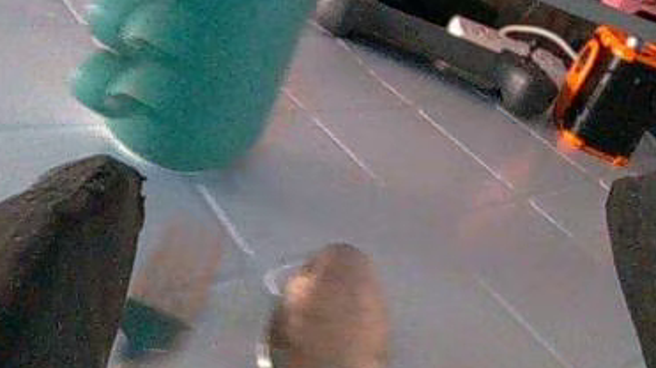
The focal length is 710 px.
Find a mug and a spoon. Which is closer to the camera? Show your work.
Mug: at (202, 20), depth: about 26.9 cm
Spoon: at (324, 354), depth: about 22.2 cm
Compare the depths: 22.2 < 26.9
Answer: spoon
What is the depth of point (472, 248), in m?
0.350
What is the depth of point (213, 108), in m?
0.291
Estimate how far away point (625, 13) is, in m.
0.738
